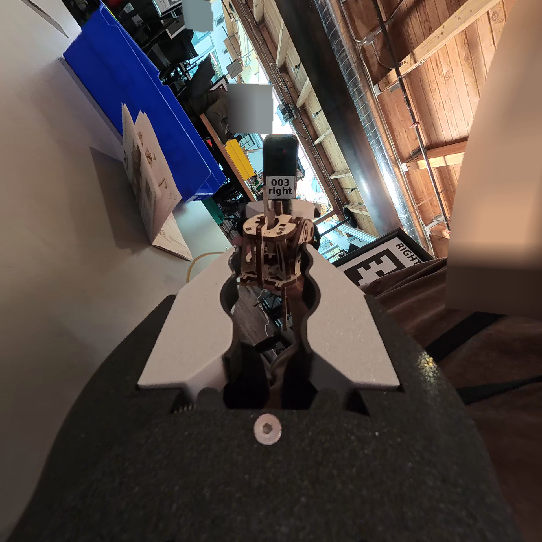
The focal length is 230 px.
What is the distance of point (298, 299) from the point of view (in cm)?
38.9

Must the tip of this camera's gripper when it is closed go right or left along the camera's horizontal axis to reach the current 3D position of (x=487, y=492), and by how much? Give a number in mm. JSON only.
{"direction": "right", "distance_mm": 42}

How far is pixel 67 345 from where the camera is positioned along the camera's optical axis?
151mm

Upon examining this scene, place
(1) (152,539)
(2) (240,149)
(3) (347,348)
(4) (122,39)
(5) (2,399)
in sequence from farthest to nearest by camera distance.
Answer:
1. (2) (240,149)
2. (4) (122,39)
3. (5) (2,399)
4. (3) (347,348)
5. (1) (152,539)

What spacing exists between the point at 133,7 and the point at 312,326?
3220 millimetres

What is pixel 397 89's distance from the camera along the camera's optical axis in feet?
11.19

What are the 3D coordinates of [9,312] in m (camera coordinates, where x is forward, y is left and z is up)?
(0.133, 0.153, -0.024)

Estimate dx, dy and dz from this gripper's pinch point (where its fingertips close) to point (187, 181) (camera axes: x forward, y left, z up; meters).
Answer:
(0.277, 0.158, 0.154)

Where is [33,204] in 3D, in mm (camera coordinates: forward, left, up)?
(183, 191, 54)

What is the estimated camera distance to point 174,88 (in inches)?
132.57

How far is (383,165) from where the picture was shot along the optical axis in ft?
11.61

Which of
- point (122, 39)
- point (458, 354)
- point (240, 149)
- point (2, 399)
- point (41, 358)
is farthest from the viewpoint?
point (240, 149)

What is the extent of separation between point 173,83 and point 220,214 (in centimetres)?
235.7

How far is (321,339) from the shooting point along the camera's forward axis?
75 millimetres

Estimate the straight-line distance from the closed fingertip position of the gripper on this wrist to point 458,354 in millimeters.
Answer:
211

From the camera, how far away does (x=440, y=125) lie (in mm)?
3186

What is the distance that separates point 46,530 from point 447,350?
0.28 meters

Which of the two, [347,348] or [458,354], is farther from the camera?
[458,354]

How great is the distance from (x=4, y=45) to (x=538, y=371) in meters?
0.61

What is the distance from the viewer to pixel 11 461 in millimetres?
105

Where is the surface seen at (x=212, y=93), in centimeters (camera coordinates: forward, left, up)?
(164.7, 42.0, 128.3)

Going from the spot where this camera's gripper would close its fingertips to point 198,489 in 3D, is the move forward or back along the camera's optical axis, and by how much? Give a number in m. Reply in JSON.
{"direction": "back", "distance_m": 0.111}

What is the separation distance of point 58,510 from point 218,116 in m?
2.03

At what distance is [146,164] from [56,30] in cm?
40.9

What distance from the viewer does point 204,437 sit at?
0.05m

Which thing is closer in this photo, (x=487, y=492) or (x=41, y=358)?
(x=487, y=492)
